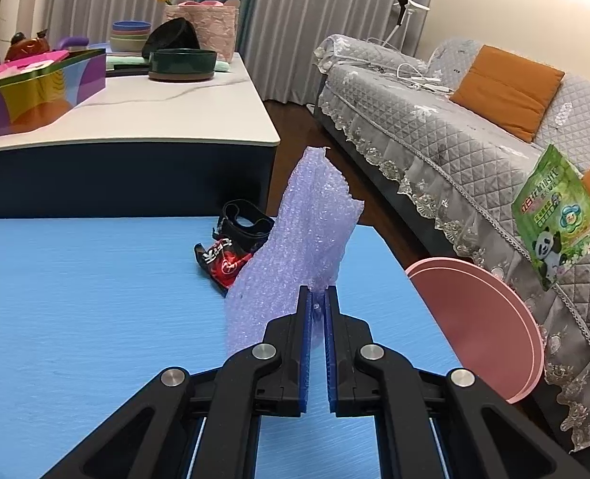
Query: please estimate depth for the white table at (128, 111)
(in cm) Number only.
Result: 30.4
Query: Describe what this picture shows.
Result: A black two-jawed gripper holds a piece of purplish bubble wrap over a blue surface, with a white-topped table, a pink bin and a covered sofa in the room behind.
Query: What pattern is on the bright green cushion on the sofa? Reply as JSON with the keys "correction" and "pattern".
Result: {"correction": "The cushion is orange, not bright green", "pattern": "plain"}
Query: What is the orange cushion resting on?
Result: The grey quilted sofa
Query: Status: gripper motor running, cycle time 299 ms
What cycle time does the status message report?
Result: 299 ms
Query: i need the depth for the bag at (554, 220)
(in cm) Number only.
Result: 19.3
